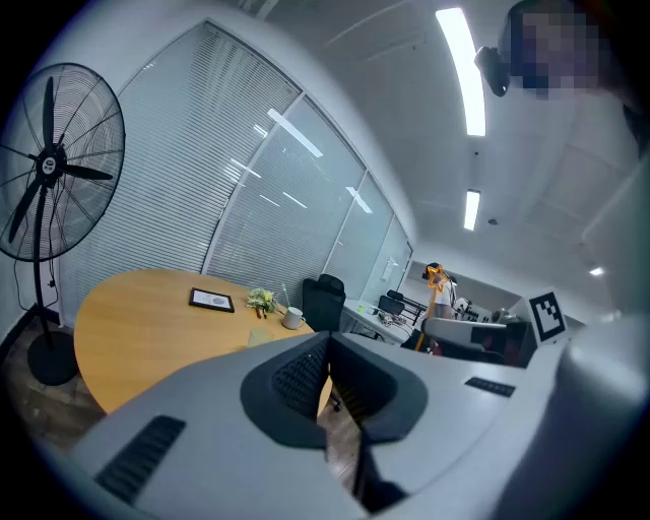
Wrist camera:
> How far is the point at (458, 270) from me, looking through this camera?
The camera is 128.6 in from the point at (458, 270).
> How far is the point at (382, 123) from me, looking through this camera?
The camera is 65.8 in from the point at (382, 123).
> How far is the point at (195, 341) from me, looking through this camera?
The camera is 14.0 in from the point at (195, 341).
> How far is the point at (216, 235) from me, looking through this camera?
The camera is 34.8 in from the point at (216, 235).
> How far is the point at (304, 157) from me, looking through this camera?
The camera is 45.0 in from the point at (304, 157).
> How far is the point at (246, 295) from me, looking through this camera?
The camera is 34.7 in from the point at (246, 295).
